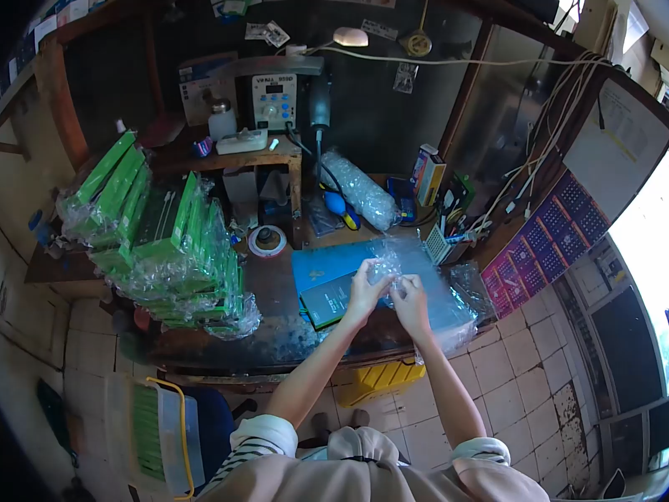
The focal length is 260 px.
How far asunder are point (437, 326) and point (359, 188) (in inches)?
16.03

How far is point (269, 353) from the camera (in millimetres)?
513

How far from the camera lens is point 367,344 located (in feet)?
1.794

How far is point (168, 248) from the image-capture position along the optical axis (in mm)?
322

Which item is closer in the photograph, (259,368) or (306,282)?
(259,368)

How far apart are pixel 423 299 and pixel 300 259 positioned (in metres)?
0.354

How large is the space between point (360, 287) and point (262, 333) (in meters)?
0.262

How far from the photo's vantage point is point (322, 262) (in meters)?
0.661

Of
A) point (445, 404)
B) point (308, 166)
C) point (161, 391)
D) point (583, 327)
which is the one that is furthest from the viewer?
point (583, 327)

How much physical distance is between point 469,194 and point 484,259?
0.615 feet

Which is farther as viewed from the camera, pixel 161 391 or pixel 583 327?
pixel 583 327

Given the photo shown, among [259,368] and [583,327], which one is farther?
[583,327]

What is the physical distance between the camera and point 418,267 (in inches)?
26.75

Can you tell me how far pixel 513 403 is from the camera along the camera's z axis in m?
1.159

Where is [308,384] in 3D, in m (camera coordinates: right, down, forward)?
(-0.043, 0.199, 0.347)

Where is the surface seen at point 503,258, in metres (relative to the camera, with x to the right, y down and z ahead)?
(0.419, 0.023, 0.540)

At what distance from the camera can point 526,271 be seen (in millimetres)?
465

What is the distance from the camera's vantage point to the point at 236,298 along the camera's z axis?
0.531 meters

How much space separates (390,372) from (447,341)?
0.342m

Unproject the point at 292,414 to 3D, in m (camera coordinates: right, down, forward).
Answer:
(-0.066, 0.239, 0.319)

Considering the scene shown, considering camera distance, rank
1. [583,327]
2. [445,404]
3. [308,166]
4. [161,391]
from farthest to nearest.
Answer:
[583,327]
[308,166]
[161,391]
[445,404]

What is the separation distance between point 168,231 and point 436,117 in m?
0.827

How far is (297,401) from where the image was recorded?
327 millimetres
